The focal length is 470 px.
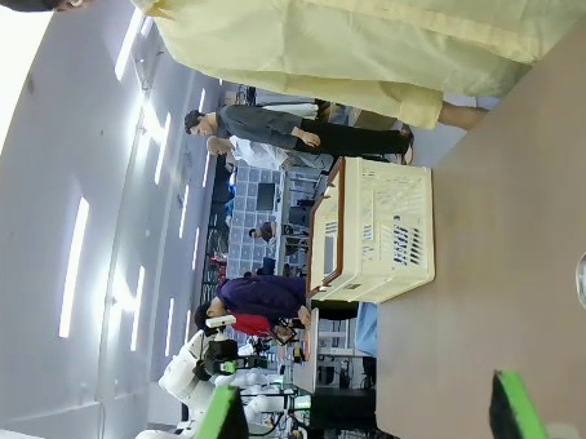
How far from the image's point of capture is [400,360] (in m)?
1.150

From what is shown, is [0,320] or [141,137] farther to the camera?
[141,137]

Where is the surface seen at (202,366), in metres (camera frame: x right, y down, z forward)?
(-0.234, 0.368, 1.135)

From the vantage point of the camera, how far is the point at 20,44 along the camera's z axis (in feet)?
7.209

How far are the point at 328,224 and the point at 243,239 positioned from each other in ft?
15.391

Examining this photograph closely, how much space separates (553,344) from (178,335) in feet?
17.931

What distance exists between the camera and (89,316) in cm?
342.8

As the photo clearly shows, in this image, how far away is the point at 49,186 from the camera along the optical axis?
2.618 meters

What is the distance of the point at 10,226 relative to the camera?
7.118 feet

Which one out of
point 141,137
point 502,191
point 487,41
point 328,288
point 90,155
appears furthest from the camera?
point 141,137

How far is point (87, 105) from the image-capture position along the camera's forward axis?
3.078 meters

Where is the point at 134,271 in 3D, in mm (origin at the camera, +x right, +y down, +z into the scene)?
(-1586, 508, 4501)

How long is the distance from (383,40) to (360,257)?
44.6cm

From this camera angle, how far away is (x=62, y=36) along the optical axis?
2512mm

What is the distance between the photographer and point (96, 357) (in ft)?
11.582

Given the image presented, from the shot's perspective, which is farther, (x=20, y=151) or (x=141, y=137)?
(x=141, y=137)

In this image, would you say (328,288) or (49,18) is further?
(49,18)

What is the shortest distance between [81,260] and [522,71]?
10.739ft

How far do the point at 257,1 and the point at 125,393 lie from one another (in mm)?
4367

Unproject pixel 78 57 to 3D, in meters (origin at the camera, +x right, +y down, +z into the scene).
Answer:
(-1.439, -1.087, 2.796)

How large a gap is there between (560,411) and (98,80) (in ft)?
11.532

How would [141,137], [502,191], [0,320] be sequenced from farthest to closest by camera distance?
[141,137]
[0,320]
[502,191]

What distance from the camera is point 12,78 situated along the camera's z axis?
2.130 metres
